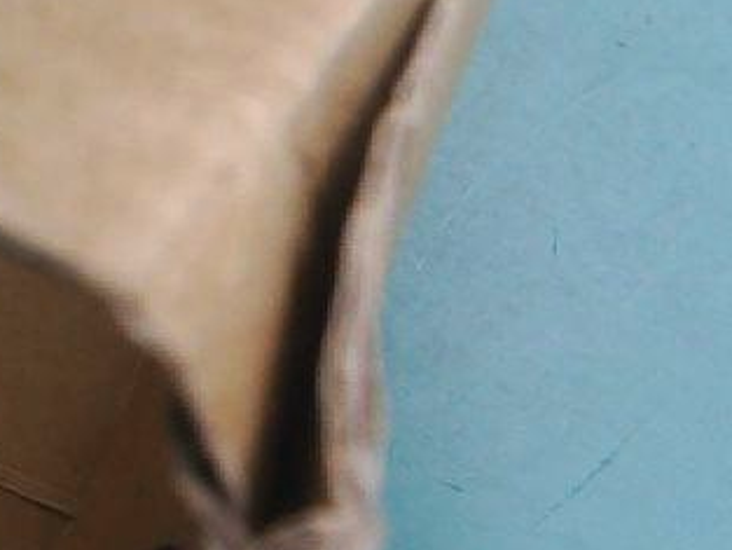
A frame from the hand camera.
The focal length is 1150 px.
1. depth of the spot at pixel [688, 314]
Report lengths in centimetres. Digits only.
29
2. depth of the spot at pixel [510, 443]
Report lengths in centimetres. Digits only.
29
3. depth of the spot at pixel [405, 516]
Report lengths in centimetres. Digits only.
28
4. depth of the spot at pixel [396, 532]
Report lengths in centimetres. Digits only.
28
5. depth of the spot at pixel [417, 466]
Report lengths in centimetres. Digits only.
28
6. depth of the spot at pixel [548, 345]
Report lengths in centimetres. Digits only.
29
